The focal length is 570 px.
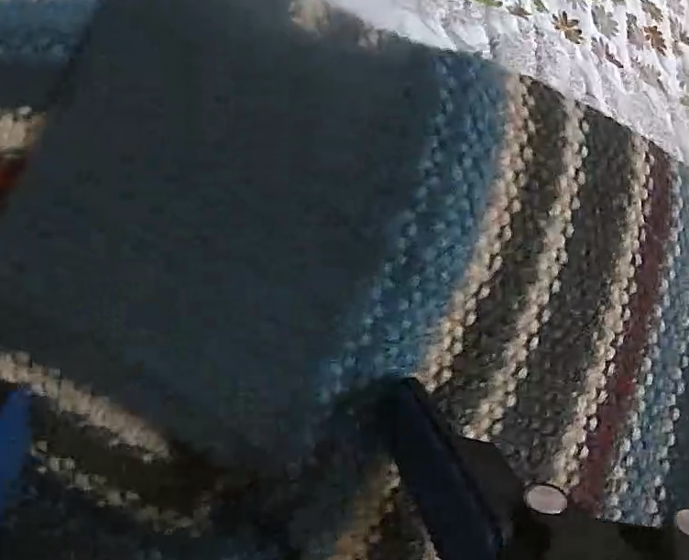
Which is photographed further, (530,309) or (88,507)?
(530,309)

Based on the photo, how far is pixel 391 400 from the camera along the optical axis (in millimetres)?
117

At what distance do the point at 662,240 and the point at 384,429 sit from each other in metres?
0.10

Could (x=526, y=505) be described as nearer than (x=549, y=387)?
Yes

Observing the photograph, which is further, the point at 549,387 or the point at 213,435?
the point at 549,387

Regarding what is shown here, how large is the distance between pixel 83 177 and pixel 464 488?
95mm

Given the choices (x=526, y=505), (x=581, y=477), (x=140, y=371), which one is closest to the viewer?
(x=526, y=505)

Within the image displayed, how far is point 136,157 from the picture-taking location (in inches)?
4.33

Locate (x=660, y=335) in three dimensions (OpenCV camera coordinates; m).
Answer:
(0.092, 0.017, 0.143)

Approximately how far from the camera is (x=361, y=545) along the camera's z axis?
111mm

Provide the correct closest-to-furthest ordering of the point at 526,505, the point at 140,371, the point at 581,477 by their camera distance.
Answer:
the point at 526,505, the point at 140,371, the point at 581,477

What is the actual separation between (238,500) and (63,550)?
0.04 meters

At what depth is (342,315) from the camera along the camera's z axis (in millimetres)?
118

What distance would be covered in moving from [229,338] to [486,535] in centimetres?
6.3

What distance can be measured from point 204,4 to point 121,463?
0.10 m

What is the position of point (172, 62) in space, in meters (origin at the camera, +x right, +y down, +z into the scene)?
(-0.037, -0.049, 0.114)

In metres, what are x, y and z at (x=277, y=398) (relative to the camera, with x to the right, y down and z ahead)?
(-0.013, 0.024, 0.113)

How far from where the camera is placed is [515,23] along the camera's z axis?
16.4cm

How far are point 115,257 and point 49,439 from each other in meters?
0.04

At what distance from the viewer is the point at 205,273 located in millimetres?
112

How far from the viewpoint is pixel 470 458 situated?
93 mm

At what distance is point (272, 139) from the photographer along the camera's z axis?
0.12 metres

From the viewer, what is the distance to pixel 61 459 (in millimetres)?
100
